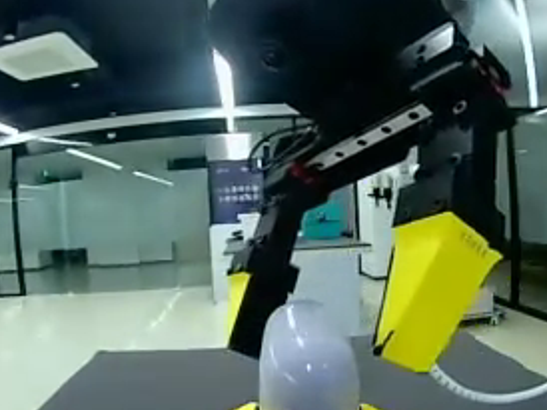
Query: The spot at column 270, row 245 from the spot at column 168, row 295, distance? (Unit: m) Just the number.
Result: 4.58
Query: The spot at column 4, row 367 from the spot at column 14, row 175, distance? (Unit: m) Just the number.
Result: 3.32
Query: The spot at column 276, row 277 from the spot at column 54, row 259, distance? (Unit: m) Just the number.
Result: 5.45
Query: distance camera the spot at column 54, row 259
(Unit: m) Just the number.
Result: 4.83
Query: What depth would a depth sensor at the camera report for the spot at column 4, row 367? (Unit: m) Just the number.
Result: 2.37
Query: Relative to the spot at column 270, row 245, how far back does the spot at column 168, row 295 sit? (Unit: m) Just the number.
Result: 4.32
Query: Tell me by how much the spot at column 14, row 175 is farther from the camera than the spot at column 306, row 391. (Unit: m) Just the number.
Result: 4.79
